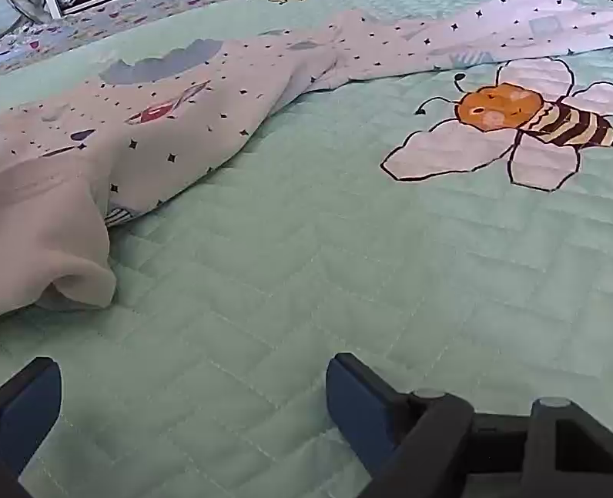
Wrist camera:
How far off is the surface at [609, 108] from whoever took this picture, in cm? ~23.4 cm.
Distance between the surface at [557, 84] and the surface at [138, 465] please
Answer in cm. ~25.9 cm.
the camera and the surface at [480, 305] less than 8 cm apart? No.
